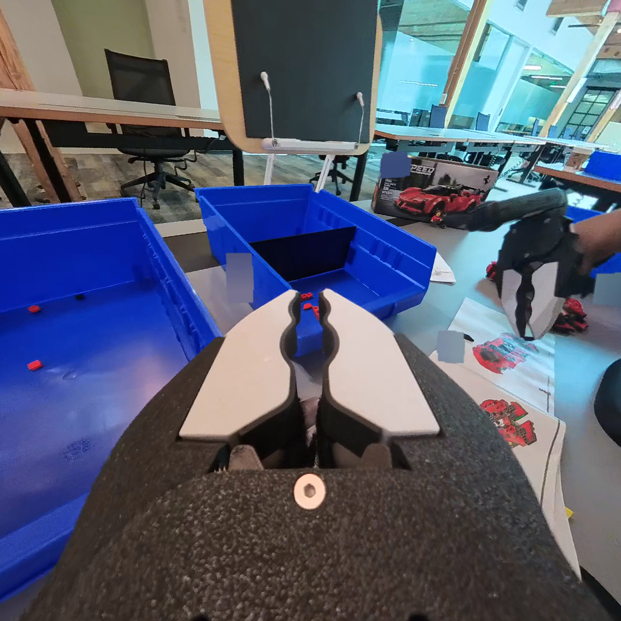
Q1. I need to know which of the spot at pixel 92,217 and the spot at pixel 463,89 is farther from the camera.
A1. The farther one is the spot at pixel 463,89.

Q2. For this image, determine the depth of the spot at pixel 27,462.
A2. The depth is 0.183 m.

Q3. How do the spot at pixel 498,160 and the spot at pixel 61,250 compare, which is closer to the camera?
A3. Looks like the spot at pixel 61,250.

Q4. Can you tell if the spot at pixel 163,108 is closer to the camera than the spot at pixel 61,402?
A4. no

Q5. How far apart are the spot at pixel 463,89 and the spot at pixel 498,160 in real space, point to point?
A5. The distance is about 1.480 m.

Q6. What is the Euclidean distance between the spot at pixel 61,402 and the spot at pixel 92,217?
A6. The distance is about 0.195 m.

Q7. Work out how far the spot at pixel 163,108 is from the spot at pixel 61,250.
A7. It's about 1.835 m.

